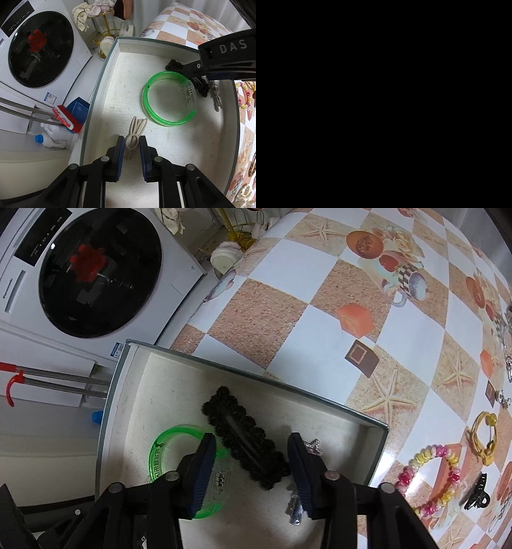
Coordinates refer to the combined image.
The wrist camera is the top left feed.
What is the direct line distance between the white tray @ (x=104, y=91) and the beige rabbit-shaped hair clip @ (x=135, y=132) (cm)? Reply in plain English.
Taking depth into account, the white tray @ (x=104, y=91) and the beige rabbit-shaped hair clip @ (x=135, y=132) are 6.9 cm apart.
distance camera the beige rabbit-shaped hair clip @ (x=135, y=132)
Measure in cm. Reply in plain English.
From the lens, the beige rabbit-shaped hair clip @ (x=135, y=132) is about 12.7 cm away.
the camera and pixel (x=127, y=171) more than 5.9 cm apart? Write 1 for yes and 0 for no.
1
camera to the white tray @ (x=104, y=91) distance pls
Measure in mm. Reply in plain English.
In camera coordinates, the white tray @ (x=104, y=91) has a depth of 141 mm.
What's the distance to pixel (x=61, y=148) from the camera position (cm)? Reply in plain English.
Looking through the camera, pixel (x=61, y=148) is about 63.2 cm away.
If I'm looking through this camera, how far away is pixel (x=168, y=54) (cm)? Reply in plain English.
The z-distance from the camera to pixel (x=168, y=54) is 15.5 cm.
